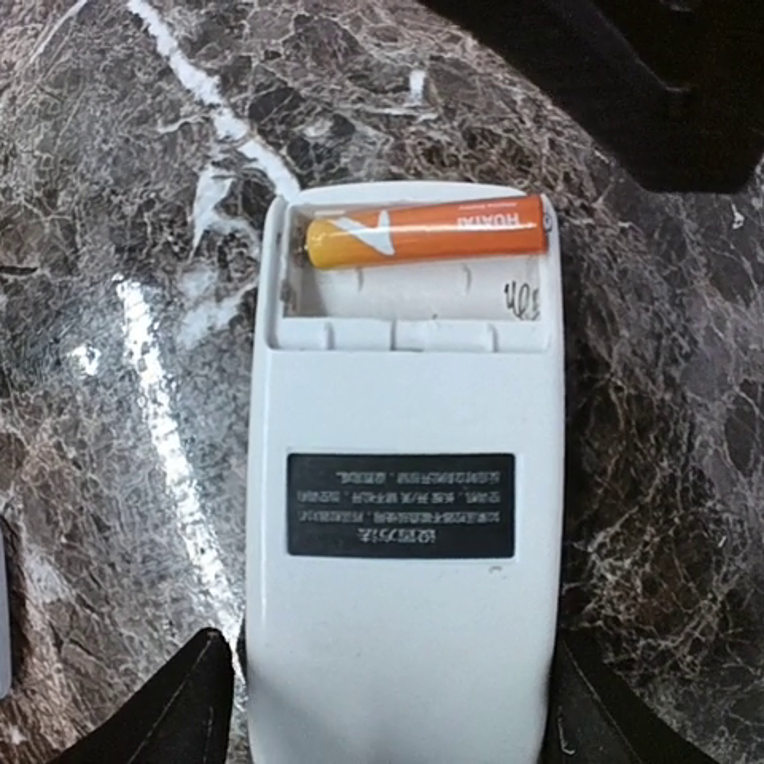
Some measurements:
(1) Hey, is the orange battery seen at <489, 226> within 5 centimetres of your fingertips right now? (Y/N)
Solution: N.
